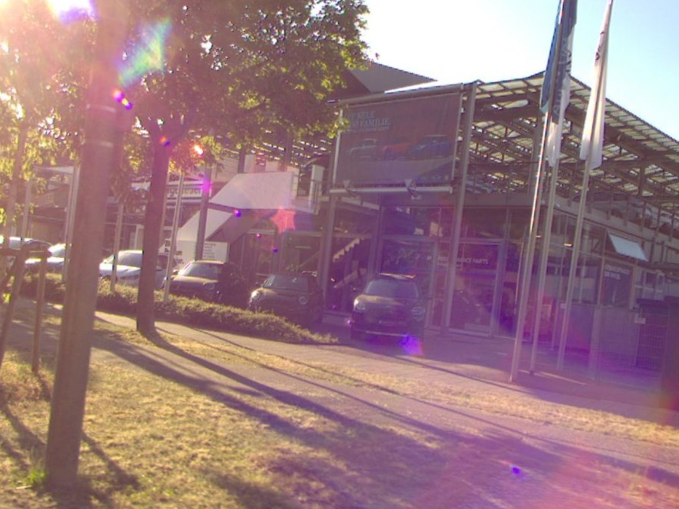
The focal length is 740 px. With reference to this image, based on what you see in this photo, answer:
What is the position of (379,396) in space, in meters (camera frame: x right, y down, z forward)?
(0.52, 1.83, 9.91)

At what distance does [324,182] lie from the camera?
30550 millimetres

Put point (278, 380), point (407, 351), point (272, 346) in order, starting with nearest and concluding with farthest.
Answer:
point (278, 380) → point (272, 346) → point (407, 351)

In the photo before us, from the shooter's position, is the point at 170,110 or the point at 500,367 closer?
the point at 170,110

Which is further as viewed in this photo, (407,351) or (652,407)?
(407,351)

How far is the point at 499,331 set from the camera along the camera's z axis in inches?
948

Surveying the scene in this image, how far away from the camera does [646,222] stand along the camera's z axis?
28.4 metres

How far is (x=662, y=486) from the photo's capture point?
6653mm

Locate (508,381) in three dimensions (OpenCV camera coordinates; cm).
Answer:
(313, 228, 1381)

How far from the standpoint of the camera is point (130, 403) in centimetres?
741

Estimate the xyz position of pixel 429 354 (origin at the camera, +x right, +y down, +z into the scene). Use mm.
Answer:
(2087, 2257, 17299)

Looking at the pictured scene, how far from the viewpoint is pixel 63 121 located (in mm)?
7473

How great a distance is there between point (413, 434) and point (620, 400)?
710cm

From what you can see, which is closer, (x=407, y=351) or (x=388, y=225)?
(x=407, y=351)

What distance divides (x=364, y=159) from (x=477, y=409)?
15.8m

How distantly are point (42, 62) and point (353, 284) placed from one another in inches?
1128

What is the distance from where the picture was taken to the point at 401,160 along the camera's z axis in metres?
23.7

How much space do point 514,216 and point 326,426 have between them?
70.3ft

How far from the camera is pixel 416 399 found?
10.1 metres

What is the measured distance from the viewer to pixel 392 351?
17112 mm

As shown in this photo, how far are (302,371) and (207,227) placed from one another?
56.2 ft

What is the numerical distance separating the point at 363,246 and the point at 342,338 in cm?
1394

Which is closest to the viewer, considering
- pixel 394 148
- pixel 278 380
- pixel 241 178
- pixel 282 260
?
pixel 278 380
